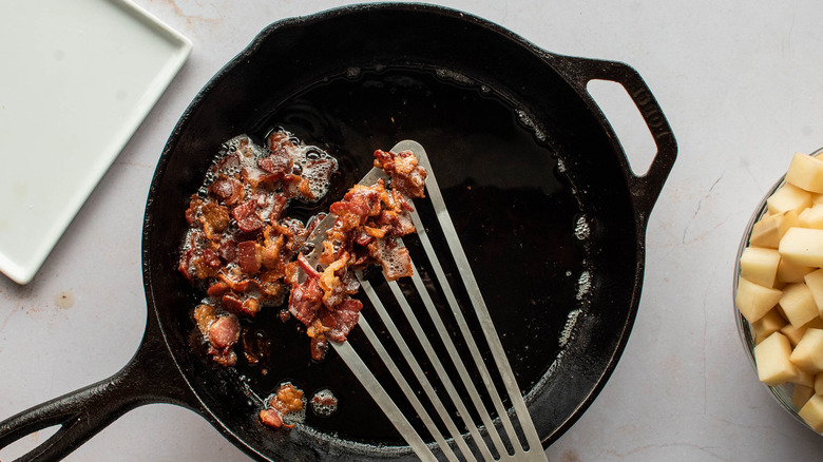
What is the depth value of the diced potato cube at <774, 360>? 44 cm from the camera.
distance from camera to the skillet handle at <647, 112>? Its depth is about 48 cm.
